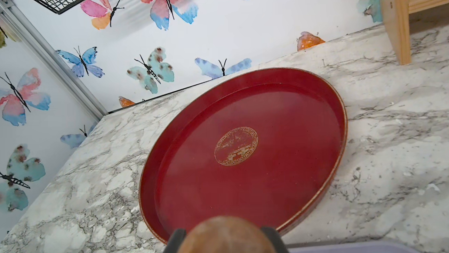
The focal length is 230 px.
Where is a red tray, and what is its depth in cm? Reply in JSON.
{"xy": [246, 156], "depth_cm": 32.1}
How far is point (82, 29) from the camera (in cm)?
61.2
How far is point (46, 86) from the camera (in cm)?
66.3
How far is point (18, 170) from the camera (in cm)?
57.2
